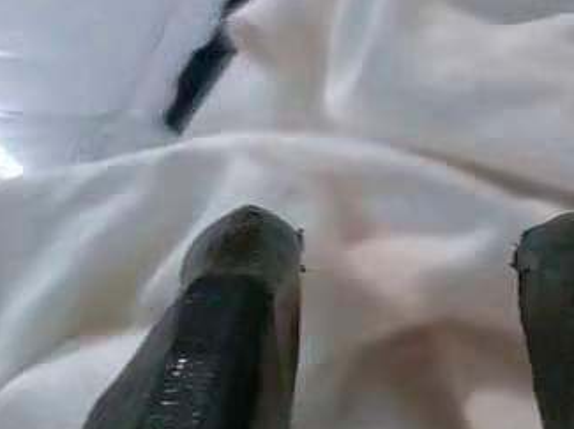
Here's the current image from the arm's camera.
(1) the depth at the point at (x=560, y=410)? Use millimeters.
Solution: From the viewpoint of this photo, the point at (x=560, y=410) is 80 millimeters away.
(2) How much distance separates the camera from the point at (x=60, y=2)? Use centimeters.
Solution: From the lens, the point at (x=60, y=2) is about 31.7 centimeters away.
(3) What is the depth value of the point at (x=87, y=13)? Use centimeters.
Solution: The point at (x=87, y=13) is at a depth of 31.4 centimeters.
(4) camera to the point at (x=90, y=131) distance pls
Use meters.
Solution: Along the camera's viewing axis, the point at (x=90, y=131) is 0.261 meters out.
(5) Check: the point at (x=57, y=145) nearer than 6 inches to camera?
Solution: No
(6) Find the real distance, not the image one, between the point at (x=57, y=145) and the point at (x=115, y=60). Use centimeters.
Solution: The 3D distance between the point at (x=57, y=145) and the point at (x=115, y=60) comes to 5.5 centimeters.
